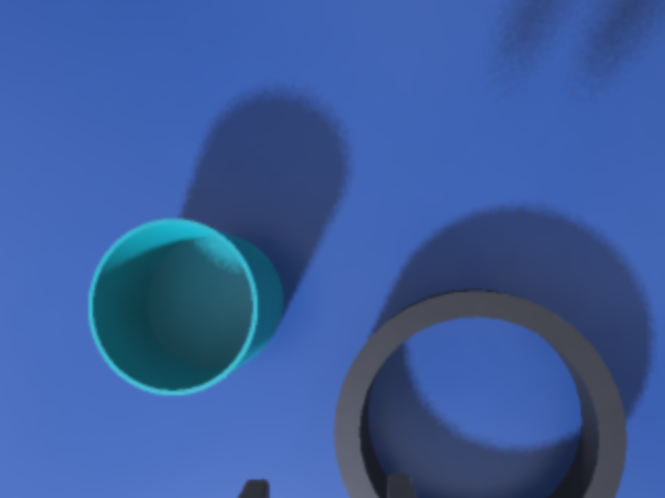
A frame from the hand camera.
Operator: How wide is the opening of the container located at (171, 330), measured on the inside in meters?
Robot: About 0.052 metres
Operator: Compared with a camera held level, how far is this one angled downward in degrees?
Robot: About 80 degrees
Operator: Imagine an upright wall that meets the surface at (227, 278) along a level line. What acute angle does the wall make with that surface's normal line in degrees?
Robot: About 0 degrees
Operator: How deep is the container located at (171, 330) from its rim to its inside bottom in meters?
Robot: About 0.032 metres
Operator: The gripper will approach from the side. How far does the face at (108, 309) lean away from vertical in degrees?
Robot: About 3 degrees
